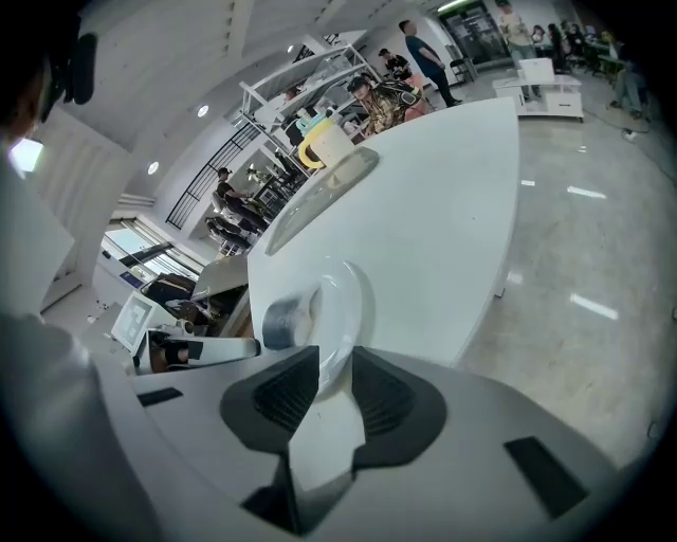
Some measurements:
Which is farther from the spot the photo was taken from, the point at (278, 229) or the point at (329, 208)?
the point at (278, 229)
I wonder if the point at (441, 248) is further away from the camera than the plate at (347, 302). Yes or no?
no
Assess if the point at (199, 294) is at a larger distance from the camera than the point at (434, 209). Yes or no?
yes
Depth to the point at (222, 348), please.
approx. 13.3 cm
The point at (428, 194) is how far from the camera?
approx. 14.7 cm
